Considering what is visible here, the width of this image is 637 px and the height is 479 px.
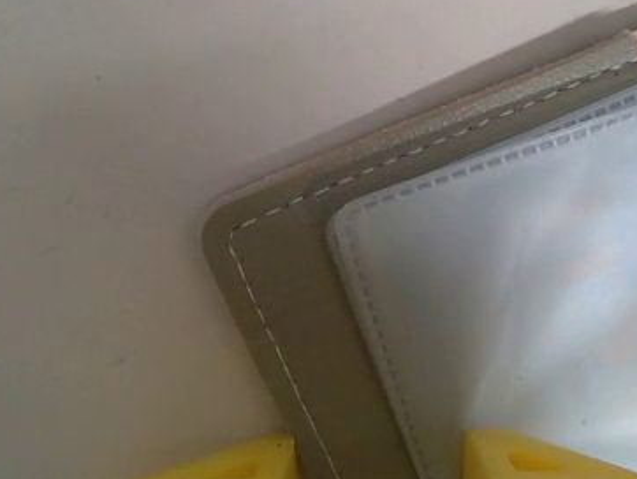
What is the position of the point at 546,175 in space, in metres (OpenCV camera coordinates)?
(0.028, -0.008, 0.082)

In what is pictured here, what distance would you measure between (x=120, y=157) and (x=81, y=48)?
0.039ft

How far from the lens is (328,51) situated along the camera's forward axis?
3.03 inches

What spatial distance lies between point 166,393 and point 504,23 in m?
0.060

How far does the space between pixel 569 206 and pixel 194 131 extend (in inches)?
1.80

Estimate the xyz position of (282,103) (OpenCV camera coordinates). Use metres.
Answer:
(-0.004, -0.015, 0.078)

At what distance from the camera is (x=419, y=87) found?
80 millimetres

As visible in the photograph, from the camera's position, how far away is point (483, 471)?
0.078 meters

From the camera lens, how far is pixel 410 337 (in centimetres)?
8.4

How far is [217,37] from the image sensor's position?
7.4 cm

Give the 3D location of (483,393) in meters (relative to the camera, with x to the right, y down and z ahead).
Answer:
(0.021, 0.020, 0.088)

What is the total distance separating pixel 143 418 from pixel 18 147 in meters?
0.035

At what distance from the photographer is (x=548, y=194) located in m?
0.083

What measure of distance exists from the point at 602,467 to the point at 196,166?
0.183 ft

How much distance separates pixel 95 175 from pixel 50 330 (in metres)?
0.019

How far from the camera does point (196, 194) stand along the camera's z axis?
79 millimetres

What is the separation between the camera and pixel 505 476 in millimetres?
74

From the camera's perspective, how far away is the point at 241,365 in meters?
0.087
